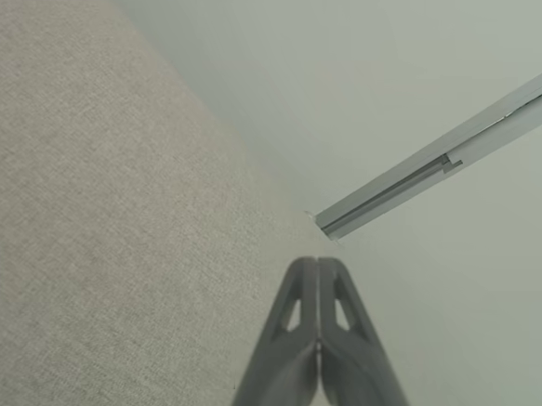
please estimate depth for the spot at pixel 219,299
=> About 10.5 in.
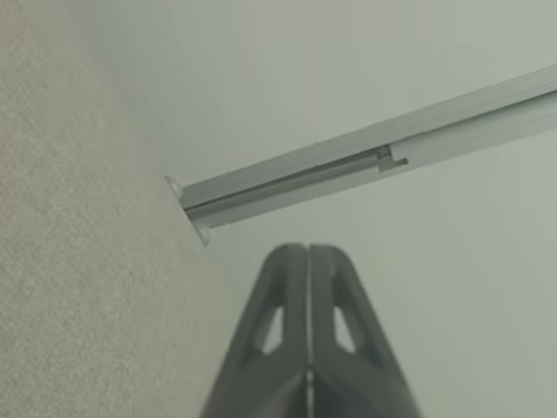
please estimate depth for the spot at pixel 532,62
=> About 27.5 in.
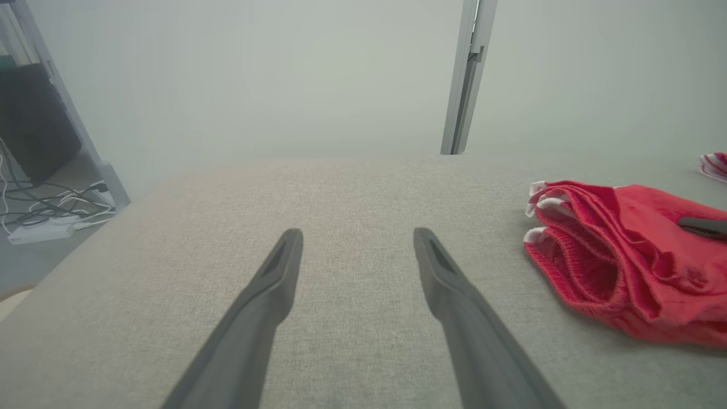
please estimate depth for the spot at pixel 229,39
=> About 23.0 in.
